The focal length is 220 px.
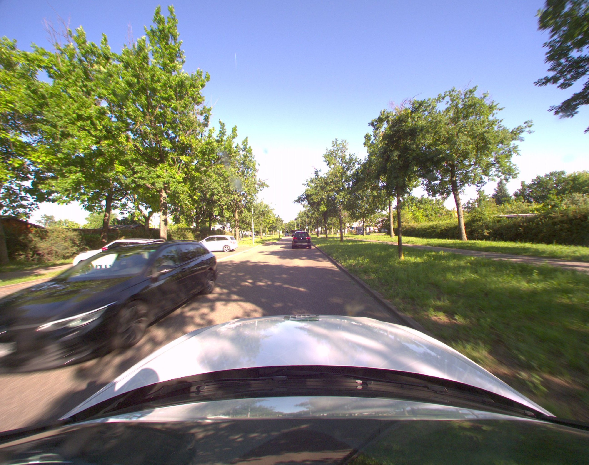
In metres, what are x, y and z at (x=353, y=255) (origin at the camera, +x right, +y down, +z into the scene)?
(2.82, 1.22, 11.45)

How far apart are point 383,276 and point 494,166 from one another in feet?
51.6

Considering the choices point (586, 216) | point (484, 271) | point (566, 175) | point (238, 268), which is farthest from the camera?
point (566, 175)

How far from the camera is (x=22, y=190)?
14552 millimetres

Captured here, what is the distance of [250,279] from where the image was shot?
748 cm

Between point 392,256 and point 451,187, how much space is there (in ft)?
36.9

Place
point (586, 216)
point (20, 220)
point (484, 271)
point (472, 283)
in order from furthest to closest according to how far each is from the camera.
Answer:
point (20, 220) > point (586, 216) > point (484, 271) > point (472, 283)

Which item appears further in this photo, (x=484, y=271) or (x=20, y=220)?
(x=20, y=220)

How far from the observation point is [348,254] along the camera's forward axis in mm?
11922

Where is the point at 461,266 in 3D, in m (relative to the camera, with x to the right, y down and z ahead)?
(4.71, 1.02, 6.38)

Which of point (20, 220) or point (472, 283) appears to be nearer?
point (472, 283)

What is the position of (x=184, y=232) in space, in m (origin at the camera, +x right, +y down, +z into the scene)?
(-16.12, 0.23, 31.18)

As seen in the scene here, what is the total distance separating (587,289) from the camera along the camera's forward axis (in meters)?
4.27

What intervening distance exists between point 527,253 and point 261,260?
12.2 meters

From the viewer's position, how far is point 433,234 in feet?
87.3

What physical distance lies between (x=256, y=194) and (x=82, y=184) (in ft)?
63.2

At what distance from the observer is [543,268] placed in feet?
19.3

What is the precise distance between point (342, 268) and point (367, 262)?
40.1 inches

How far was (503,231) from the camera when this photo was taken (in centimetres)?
1790

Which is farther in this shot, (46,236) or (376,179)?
(46,236)

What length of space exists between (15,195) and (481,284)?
81.6ft

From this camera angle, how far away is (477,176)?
14.4 metres

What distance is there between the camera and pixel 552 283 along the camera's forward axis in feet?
15.3
